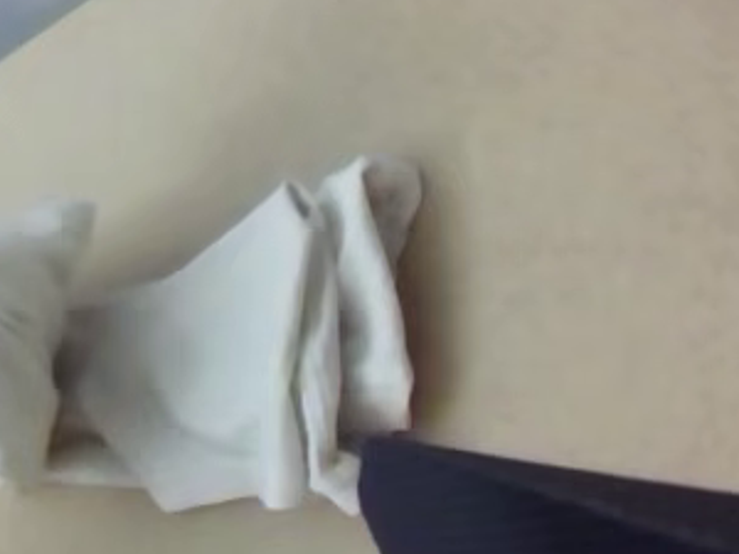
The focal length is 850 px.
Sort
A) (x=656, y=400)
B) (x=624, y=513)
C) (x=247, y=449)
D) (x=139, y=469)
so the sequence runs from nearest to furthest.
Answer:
1. (x=624, y=513)
2. (x=656, y=400)
3. (x=247, y=449)
4. (x=139, y=469)

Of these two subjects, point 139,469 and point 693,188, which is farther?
point 139,469

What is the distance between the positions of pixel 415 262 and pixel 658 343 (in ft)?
0.431

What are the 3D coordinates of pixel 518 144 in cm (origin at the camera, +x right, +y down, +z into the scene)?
(7.3, -6.1, 39.7)

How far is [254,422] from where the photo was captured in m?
0.391

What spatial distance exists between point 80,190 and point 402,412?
333mm

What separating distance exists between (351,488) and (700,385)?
0.162m

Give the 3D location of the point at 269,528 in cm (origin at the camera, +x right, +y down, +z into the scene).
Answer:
(-4.7, 13.1, 42.8)

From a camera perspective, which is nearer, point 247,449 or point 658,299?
point 658,299

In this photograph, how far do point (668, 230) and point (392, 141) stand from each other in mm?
158

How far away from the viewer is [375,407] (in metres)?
0.383

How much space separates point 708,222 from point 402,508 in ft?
0.916

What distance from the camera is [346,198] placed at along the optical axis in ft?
1.292

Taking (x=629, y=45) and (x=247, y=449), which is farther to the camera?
(x=247, y=449)

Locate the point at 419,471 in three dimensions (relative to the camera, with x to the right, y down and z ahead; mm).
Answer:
(6, 22, 95)

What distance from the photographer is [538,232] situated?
1.255 feet

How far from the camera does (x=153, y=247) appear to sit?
20.82 inches

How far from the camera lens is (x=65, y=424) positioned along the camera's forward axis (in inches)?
19.32

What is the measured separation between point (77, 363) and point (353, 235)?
0.196 metres

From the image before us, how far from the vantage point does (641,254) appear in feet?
1.153

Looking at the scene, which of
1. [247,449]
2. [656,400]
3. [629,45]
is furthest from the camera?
[247,449]

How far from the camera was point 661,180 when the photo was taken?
13.89 inches

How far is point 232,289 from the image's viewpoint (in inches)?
16.09
